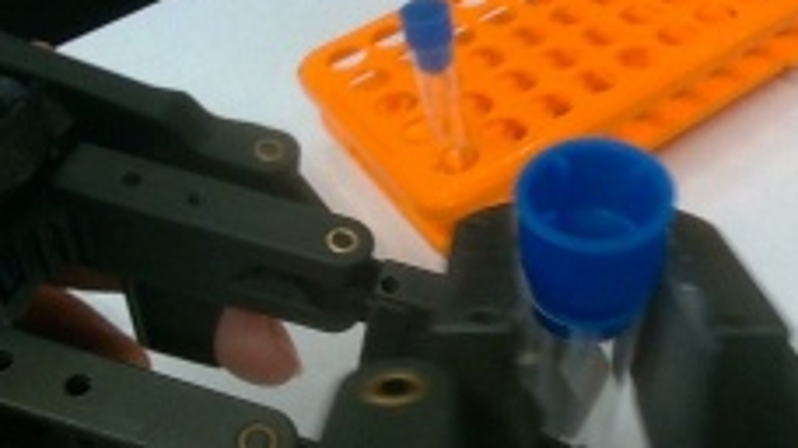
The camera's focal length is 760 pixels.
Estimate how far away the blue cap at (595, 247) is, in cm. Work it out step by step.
True size ≈ 2.2 cm
Opposite edges: (595, 141), (595, 337)
Apparent size = 337 - 141 = 196 px
Distance from the camera = focal length × true size / apparent size = 760 × 2.2 / 196 = 8.5 cm
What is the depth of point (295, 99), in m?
0.399
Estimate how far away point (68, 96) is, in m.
0.121
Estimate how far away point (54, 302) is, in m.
0.157
